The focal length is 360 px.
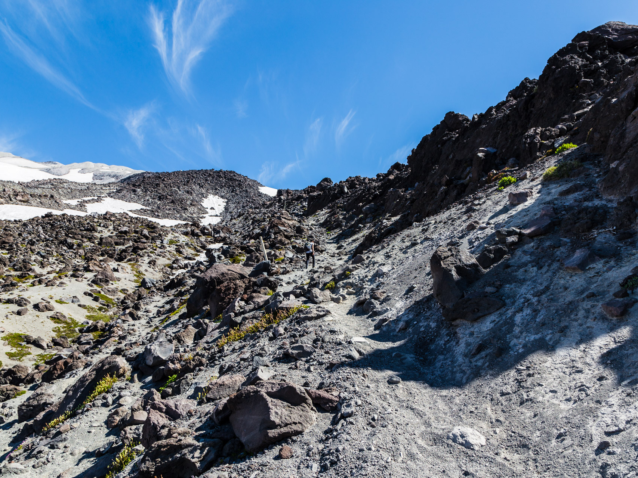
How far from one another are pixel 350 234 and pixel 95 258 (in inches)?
1168

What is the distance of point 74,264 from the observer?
3993 centimetres

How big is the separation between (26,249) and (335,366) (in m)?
45.4

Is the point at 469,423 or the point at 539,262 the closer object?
the point at 469,423

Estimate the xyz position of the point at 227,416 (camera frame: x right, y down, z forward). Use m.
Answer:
(-2.39, 4.66, 9.50)

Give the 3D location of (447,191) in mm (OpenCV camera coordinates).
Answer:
(10676, -3961, 30551)

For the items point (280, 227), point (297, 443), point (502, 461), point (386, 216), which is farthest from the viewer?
point (280, 227)

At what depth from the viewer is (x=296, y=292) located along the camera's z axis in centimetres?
1990

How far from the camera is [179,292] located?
110 feet

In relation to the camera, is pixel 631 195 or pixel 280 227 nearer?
pixel 631 195

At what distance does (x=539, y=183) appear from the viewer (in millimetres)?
17386

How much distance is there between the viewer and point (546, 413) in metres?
7.45

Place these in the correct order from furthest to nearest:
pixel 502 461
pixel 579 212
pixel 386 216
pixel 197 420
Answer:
pixel 386 216, pixel 579 212, pixel 197 420, pixel 502 461

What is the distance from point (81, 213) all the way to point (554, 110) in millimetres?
74986

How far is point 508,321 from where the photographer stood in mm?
10416

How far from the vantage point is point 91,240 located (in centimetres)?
4830

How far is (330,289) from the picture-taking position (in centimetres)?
2074

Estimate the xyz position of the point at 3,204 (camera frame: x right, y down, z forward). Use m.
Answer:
(-53.38, -5.91, 60.59)

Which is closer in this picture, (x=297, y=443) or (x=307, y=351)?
(x=297, y=443)

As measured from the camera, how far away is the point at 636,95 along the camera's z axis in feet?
50.9

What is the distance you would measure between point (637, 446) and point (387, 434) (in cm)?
429

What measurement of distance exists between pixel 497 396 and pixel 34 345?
1136 inches

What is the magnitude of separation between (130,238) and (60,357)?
3236 cm
